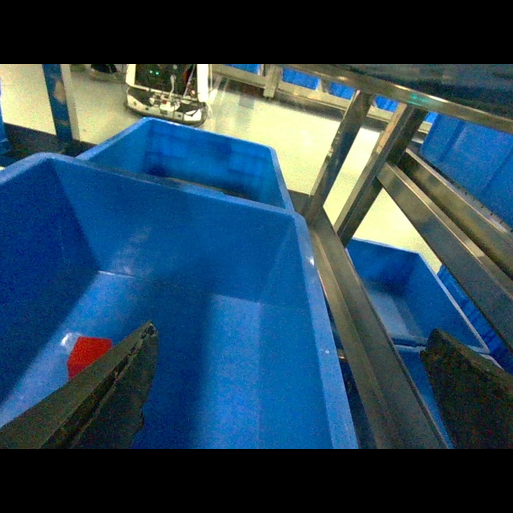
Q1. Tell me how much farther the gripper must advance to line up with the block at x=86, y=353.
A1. 0.169 m

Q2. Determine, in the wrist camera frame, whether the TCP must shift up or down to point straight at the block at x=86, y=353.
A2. down

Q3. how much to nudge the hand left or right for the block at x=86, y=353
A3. left by 0.203 m

